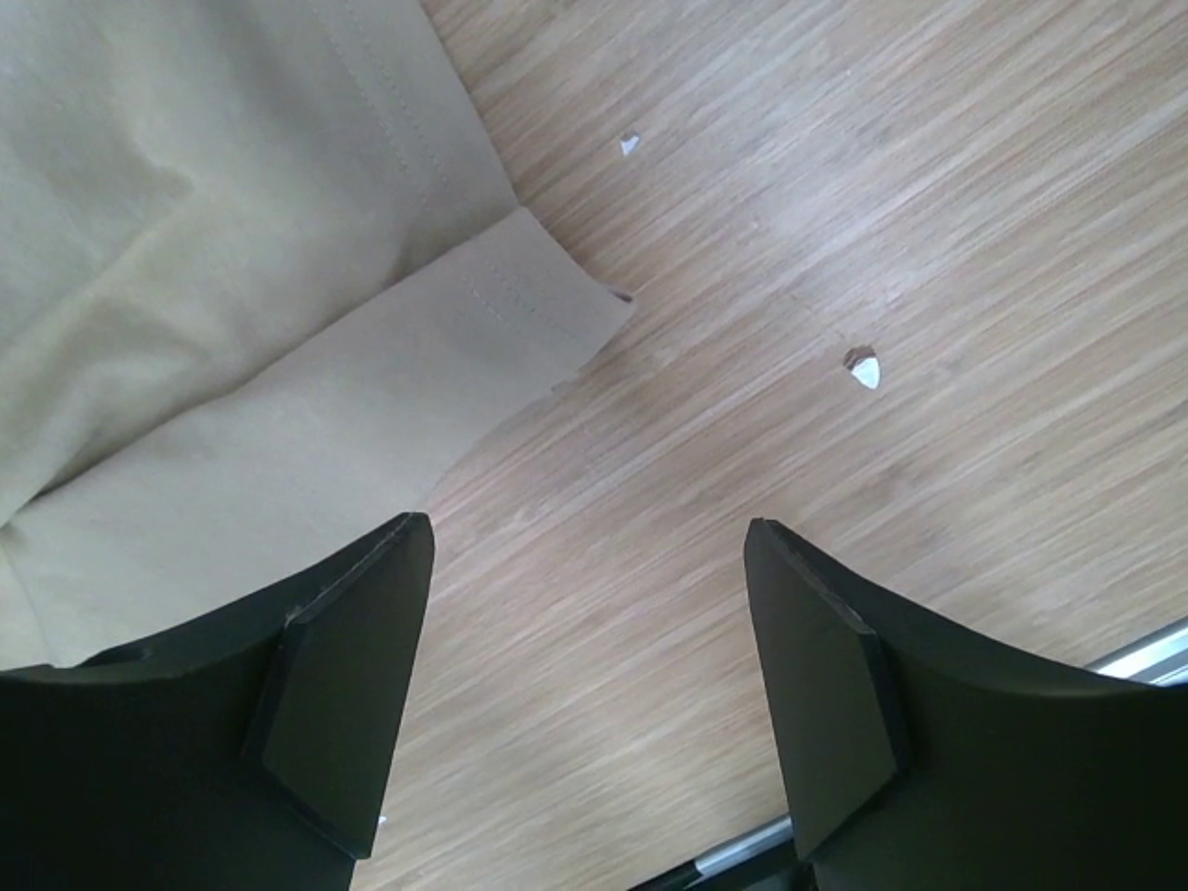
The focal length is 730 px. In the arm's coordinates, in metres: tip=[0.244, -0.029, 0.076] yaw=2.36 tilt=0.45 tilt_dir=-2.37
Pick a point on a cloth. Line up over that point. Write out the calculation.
Cloth: at (229, 171)
Where the gripper would land: (585, 413)
Gap right in the image ≈ -0.088 m
Gap up in the image ≈ 0.066 m
Image right, in the arm's axes = (cos(yaw), sin(yaw)) = (cos(2.36), sin(2.36)) = (-0.710, 0.704)
Image up, in the arm's axes = (-sin(yaw), cos(yaw)) = (-0.704, -0.710)
Move = gap right × image right + gap up × image up = -0.088 × (-0.710, 0.704) + 0.066 × (-0.704, -0.710) = (0.016, -0.109) m
Goal = tip + move = (0.244, -0.029) + (0.016, -0.109) = (0.260, -0.138) m
Distance to move = √(0.016² + (-0.109)²) = 0.110 m
Lined up before moving (within 0.02 m)? 0.110 ≥ 0.02, so no
